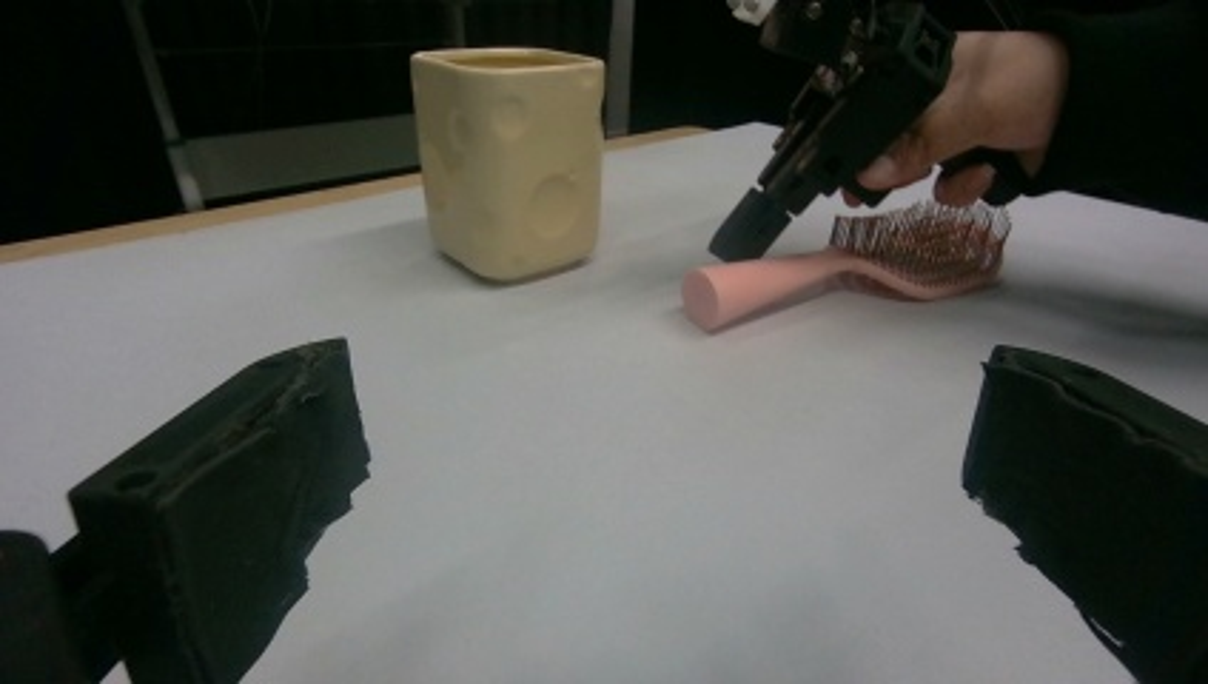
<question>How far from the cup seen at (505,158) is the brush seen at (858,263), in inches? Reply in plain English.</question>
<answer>A string stretched from the brush seen at (858,263) to the cup seen at (505,158) would measure 7.8 inches.</answer>
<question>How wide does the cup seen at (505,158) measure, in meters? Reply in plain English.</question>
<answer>The true width of the cup seen at (505,158) is 0.095 meters.</answer>
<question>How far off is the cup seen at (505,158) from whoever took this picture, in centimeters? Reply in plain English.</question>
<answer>The cup seen at (505,158) lies at roughly 29.7 centimeters from the camera.</answer>
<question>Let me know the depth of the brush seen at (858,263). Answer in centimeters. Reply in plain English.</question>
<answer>The depth of the brush seen at (858,263) is 34.0 centimeters.</answer>
